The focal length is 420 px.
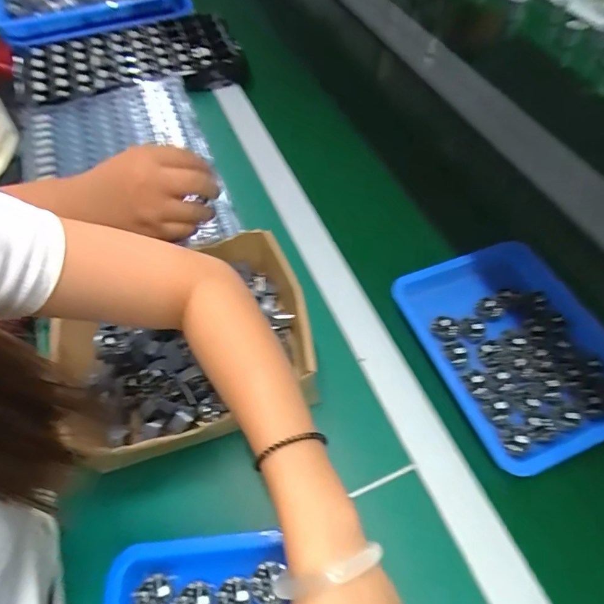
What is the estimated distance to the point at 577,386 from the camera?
1.327 feet

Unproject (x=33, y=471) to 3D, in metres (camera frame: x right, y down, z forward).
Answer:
(-0.138, 0.087, 0.220)

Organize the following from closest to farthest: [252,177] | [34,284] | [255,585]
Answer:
[34,284] → [255,585] → [252,177]

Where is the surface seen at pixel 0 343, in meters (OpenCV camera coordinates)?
(-0.144, 0.020, 0.206)

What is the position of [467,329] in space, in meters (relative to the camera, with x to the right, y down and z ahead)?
(0.175, 0.028, 0.445)

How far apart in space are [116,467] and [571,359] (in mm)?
442

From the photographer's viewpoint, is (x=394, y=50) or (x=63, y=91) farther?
(x=394, y=50)

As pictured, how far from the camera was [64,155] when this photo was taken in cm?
56.8

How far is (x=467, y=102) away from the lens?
2.209 ft

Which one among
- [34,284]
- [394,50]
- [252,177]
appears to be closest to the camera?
[34,284]

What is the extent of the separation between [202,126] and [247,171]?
0.387ft

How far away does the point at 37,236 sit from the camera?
0.776 feet

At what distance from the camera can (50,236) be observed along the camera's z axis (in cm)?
24.3

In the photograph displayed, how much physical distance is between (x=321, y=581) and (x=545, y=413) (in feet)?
0.89

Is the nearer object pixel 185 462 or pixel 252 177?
pixel 185 462

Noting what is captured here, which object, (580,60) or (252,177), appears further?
(580,60)

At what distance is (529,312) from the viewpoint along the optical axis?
0.46 meters

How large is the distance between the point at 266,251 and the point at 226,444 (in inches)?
7.44

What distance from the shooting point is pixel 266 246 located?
1.412ft

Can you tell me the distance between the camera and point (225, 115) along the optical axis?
654 mm

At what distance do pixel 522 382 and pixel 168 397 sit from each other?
0.33m

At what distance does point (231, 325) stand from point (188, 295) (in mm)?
36

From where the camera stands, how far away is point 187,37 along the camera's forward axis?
2.417ft
